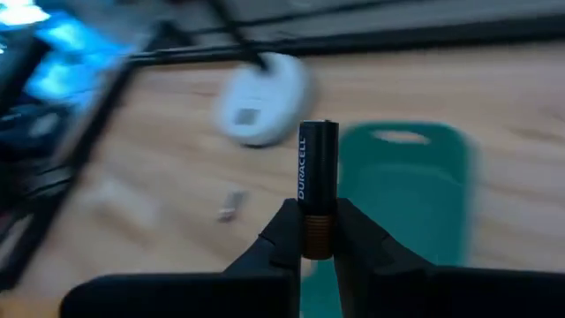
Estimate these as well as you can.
> Find the distance between the spot at pixel (x=237, y=173) and the camera.
36.2 cm
> Distance, the spot at pixel (x=231, y=94) to the spot at pixel (x=237, y=173)?
10.7 cm
> how far away is the spot at pixel (x=56, y=181) from the camera in this shot
57.7 cm
> Of the spot at pixel (x=231, y=94) and the spot at pixel (x=366, y=109), which is a longer way from the camera?
the spot at pixel (x=231, y=94)
> What is the depth separation between the spot at pixel (x=442, y=219) and the spot at pixel (x=278, y=106), the farther of the two?
10.7 cm
> How far into the scene is the spot at pixel (x=342, y=55), counting from the camera?
35.0 cm
